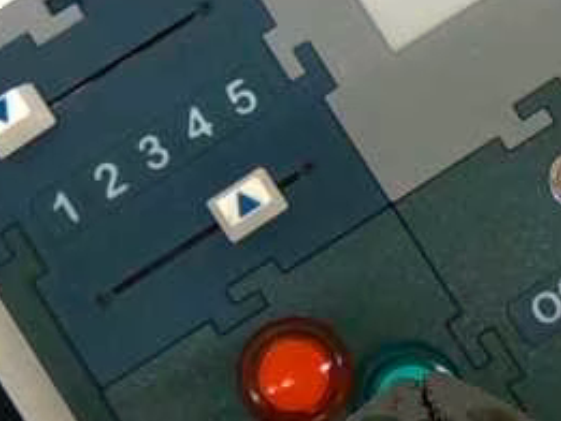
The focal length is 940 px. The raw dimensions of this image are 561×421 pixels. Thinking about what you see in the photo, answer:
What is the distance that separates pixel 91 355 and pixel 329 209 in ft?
0.264

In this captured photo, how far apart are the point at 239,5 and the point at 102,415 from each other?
4.95 inches

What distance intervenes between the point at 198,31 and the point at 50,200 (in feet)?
0.215

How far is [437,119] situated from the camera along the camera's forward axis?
0.272 metres

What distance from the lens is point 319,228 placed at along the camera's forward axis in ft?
0.890

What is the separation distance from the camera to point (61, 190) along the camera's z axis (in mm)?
276

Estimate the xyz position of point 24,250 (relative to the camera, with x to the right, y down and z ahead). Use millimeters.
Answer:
(-73, 12, 275)

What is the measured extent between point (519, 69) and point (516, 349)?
8.2 centimetres

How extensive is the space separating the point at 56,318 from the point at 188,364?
0.040 meters

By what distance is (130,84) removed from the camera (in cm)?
27.8

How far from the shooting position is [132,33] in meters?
0.279

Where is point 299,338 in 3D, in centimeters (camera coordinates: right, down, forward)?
(0.6, 3.6, 26.1)

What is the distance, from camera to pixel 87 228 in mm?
275

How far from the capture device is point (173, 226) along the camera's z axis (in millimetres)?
273

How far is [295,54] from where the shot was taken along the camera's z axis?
27.6 centimetres

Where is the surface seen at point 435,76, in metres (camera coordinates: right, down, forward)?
(0.046, -0.039, 0.273)

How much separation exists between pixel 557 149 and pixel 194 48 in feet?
0.362

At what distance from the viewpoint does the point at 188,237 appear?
10.75 inches
